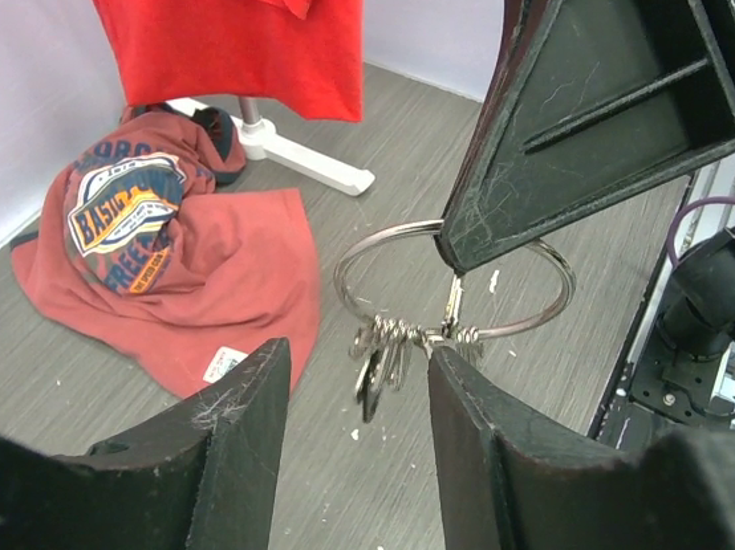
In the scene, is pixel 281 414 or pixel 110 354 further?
pixel 110 354

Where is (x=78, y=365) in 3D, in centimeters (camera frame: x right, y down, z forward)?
(-31.1, 9.7, 55.1)

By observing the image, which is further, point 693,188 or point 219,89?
point 693,188

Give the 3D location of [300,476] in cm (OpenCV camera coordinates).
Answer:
(-6.3, 18.9, 47.9)

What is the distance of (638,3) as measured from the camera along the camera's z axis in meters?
0.14

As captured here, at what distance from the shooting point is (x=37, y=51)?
2.031ft

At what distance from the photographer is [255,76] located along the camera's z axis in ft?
2.00

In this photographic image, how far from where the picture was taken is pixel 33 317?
58.6cm

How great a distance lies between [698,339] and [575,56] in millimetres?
463

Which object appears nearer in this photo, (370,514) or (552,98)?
(552,98)

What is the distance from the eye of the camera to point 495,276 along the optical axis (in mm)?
598

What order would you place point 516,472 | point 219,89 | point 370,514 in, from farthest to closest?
point 219,89 > point 370,514 > point 516,472

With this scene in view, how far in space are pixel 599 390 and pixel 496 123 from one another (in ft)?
1.50

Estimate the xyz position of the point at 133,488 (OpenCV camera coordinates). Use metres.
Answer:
(-0.023, 0.021, 0.049)

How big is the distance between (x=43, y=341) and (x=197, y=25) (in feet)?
1.25

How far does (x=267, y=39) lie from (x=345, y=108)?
109mm

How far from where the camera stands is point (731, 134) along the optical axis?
13.1 centimetres

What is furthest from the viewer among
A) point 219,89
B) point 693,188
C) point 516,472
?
point 693,188

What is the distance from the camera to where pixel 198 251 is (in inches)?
23.09

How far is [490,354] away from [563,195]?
1.390 ft

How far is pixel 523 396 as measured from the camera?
516 mm

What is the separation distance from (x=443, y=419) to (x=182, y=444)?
0.203ft

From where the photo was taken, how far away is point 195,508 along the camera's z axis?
0.219ft
